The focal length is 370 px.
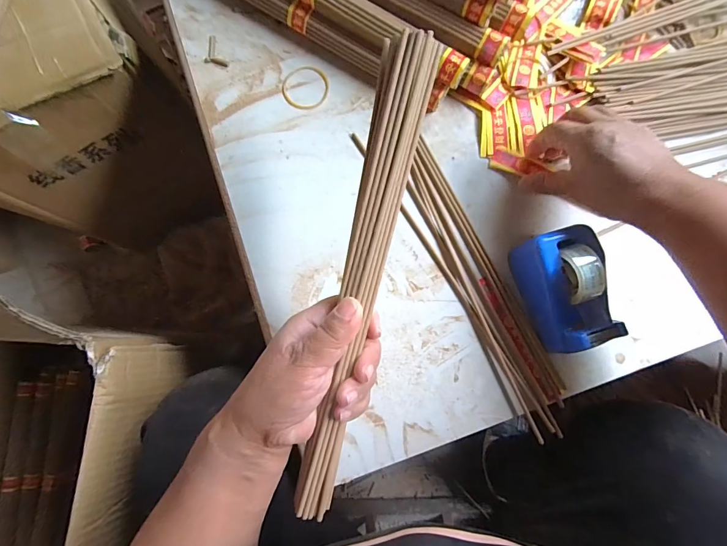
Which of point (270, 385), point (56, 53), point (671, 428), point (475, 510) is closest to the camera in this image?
point (270, 385)

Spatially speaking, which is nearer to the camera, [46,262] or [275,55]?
[275,55]

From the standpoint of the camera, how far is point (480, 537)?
234 mm

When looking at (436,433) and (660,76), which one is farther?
(660,76)

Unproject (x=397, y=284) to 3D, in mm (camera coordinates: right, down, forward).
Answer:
(31, 10, 337)

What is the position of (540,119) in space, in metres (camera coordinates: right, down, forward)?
(0.173, -0.151, 0.364)

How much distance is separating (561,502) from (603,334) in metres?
0.292

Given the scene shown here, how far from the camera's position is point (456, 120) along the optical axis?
0.364 m

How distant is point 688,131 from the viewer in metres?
0.363

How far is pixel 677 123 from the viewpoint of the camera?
360 mm

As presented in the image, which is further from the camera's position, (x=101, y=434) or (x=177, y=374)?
(x=177, y=374)

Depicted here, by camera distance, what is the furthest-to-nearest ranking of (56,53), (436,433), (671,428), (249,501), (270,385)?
(56,53) > (671,428) > (436,433) > (249,501) > (270,385)

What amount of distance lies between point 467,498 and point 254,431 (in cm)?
64.0

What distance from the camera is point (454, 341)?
331 mm

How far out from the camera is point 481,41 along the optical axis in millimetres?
328

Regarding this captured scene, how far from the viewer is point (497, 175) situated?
353 mm

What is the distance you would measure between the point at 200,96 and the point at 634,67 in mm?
425

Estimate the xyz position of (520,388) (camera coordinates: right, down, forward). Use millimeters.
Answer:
(137, 101, 324)

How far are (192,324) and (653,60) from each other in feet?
2.561

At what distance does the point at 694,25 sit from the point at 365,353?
48.2cm

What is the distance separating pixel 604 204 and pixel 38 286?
3.192 feet

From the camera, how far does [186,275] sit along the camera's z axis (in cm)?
69.7

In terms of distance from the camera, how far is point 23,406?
0.588 metres
